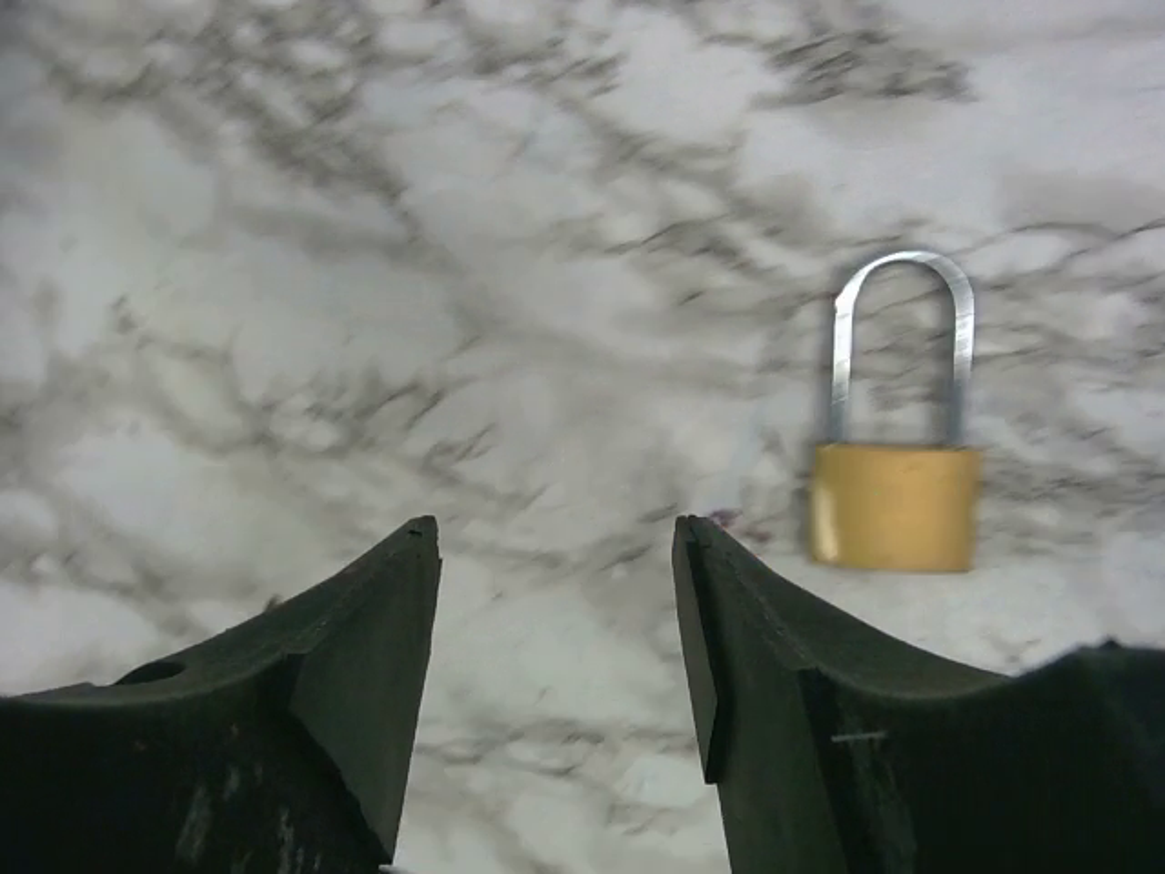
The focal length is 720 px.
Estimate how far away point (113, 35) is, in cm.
28.2
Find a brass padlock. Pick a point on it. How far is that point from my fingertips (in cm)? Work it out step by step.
Where the fingertips would meet: at (560, 535), depth ≈ 14.9 cm
Brass padlock: at (892, 508), depth ≈ 25.0 cm
Forward = object depth - fingertip depth = 25.0 - 14.9 = 10.1 cm
Right of the fingertips ≈ 11.3 cm
Down from the fingertips ≈ 0.4 cm
Total distance = √(forward² + right² + down²) = √(10.1² + 11.3² + 0.4²) = 15.2 cm
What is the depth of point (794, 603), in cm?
9.5
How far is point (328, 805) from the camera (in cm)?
8.7
